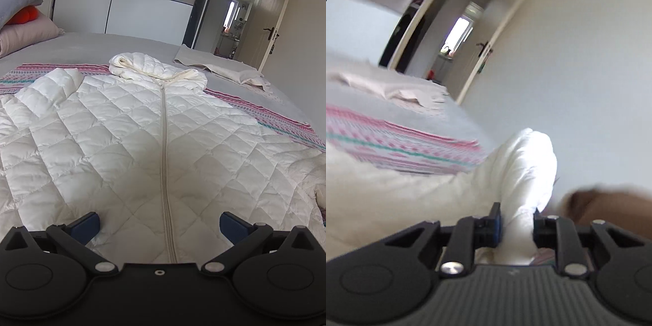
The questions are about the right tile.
From where the camera stands, is pixel (450, 21) or the wall near (624, 75) closer? Return JSON.
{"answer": "wall near (624, 75)"}
What's the z-distance of pixel (510, 30) from the camera? Measure in centimetres. Return JSON.
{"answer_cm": 166.7}
Estimate the distance from the camera to pixel (589, 47). Measure in centimetres. Return JSON.
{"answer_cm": 108.0}
the depth at pixel (588, 132)? Measure in centimetres. Return JSON.
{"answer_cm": 106.4}
